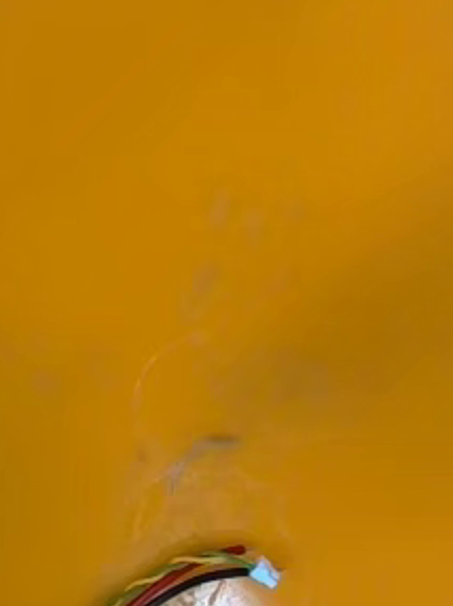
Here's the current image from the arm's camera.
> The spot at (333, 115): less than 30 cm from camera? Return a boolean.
True
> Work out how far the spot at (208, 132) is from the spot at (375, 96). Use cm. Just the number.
3
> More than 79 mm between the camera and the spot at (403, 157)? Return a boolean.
True
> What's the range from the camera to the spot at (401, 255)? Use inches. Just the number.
6
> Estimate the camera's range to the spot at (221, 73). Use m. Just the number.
0.14
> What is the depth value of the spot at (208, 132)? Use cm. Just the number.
15
